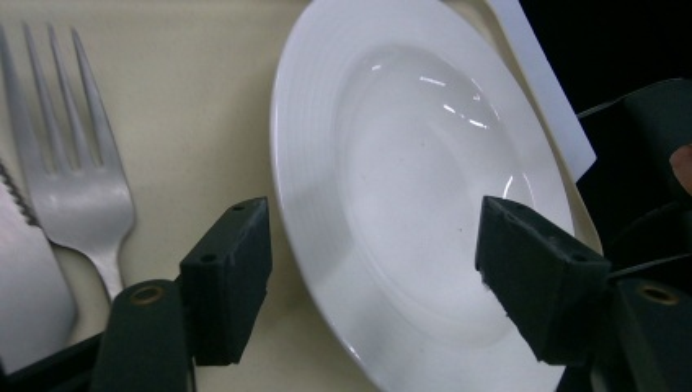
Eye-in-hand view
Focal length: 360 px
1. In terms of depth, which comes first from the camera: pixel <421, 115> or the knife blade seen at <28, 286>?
the knife blade seen at <28, 286>
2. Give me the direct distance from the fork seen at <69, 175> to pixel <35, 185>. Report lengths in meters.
roughly 0.008 metres
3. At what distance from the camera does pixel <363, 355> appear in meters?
roughly 0.109 metres
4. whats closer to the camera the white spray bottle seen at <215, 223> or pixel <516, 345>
This image doesn't seem to have a white spray bottle in it.
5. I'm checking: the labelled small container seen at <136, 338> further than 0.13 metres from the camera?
I'd need a view that shows the labelled small container, and this one doesn't.
